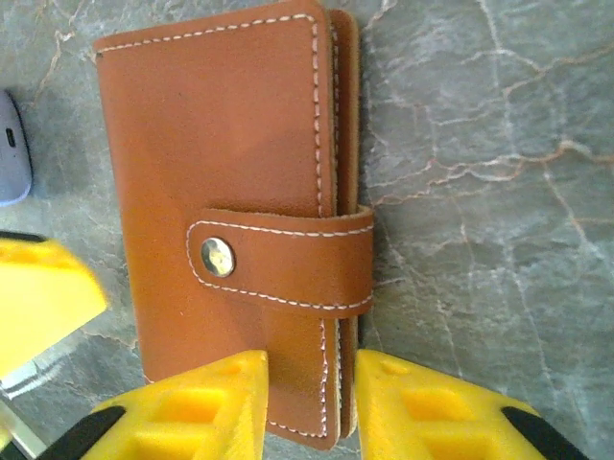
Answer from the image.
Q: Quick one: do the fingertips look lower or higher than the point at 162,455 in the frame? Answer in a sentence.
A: The fingertips are higher in the frame.
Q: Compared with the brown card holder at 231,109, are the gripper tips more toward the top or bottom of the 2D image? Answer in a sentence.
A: The gripper tips are closer to the bottom edge than the brown card holder at 231,109.
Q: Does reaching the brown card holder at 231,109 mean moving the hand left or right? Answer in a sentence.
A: Horizontally, the brown card holder at 231,109 is offset from the gripper to the left.
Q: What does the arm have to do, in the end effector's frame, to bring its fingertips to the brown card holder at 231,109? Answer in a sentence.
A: The fingertips will meet the brown card holder at 231,109 after a gripper-frame move of 1.8 cm left, 6.0 cm up and 1.5 cm forward.
